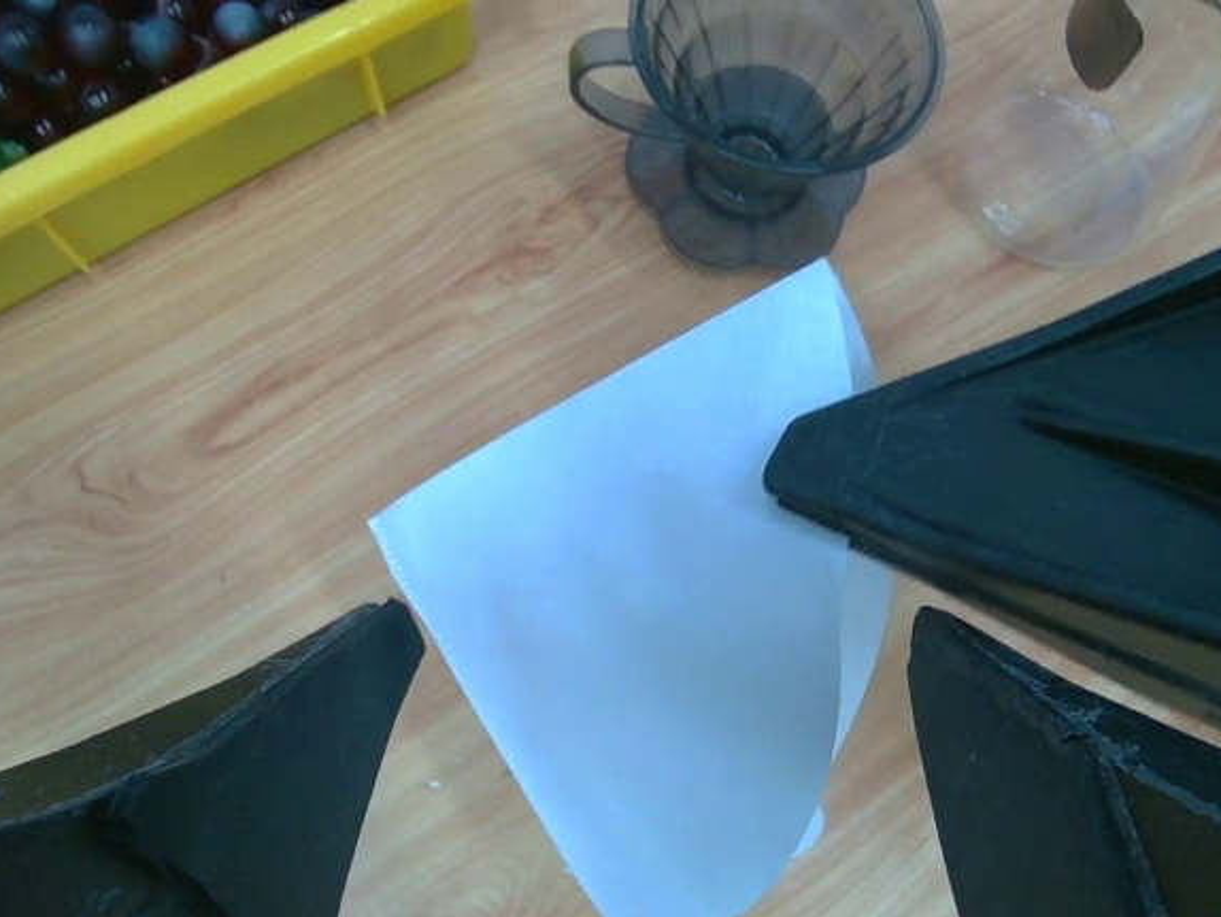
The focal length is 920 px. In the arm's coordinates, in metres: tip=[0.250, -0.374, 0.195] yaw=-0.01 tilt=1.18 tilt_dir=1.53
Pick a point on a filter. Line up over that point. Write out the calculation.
Filter: at (634, 618)
Spot straight below the gripper: (649, 629)
Error right in the image ≈ -0.003 m
Error up in the image ≈ 0.002 m
Image right, in the arm's axes = (cos(yaw), sin(yaw)) = (cos(-0.01), sin(-0.01)) = (1.000, -0.010)
Image up, in the arm's axes = (-sin(yaw), cos(yaw)) = (0.010, 1.000)
Move = error right × image right + error up × image up = -0.003 × (1.000, -0.010) + 0.002 × (0.010, 1.000) = (-0.003, 0.002) m
Target = tip + move = (0.250, -0.374) + (-0.003, 0.002) = (0.247, -0.372) m
Length of the move = √((-0.003)² + 0.002²) = 0.004 m
Already lined up (within 0.02 m)? 0.004 < 0.02, so yes
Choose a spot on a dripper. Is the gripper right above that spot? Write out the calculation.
Dripper: at (758, 107)
Spot straight below the gripper: (649, 629)
Error right in the image ≈ 0.051 m
Error up in the image ≈ 0.229 m
Image right, in the arm's axes = (cos(yaw), sin(yaw)) = (cos(-0.01), sin(-0.01)) = (1.000, -0.010)
Image up, in the arm's axes = (-sin(yaw), cos(yaw)) = (0.010, 1.000)
Move = error right × image right + error up × image up = 0.051 × (1.000, -0.010) + 0.229 × (0.010, 1.000) = (0.053, 0.228) m
Target = tip + move = (0.250, -0.374) + (0.053, 0.228) = (0.303, -0.146) m
Length of the move = √(0.053² + 0.228²) = 0.234 m
Lined up (within 0.02 m)? 0.234 ≥ 0.02, so no
